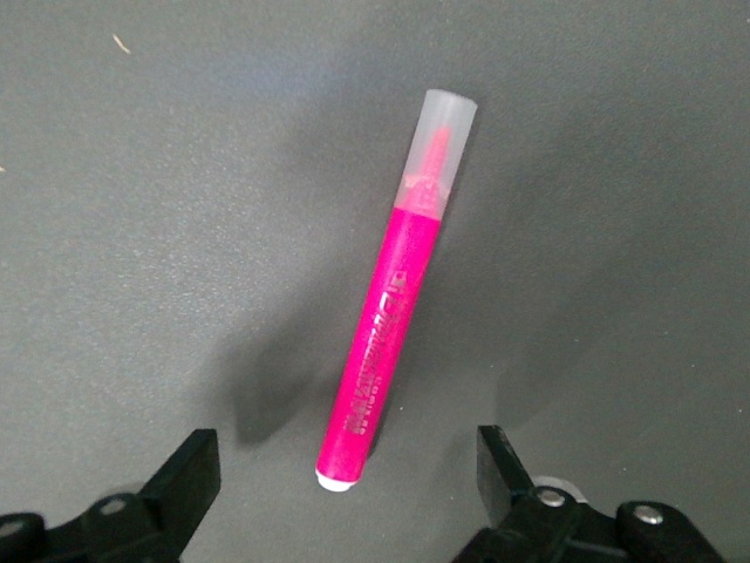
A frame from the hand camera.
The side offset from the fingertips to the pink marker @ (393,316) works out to 15 mm right.
